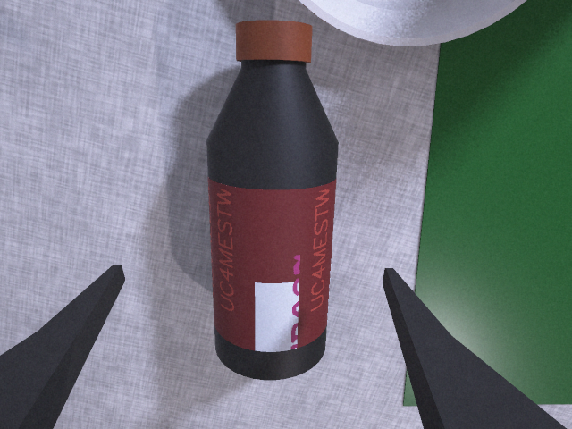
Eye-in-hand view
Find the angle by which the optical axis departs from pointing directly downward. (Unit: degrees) 18
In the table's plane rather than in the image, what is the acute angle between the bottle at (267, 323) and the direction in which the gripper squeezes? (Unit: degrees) 90
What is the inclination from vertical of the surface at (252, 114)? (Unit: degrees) 57
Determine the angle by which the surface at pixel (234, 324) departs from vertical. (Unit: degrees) 57
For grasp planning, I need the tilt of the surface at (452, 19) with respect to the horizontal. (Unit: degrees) 42
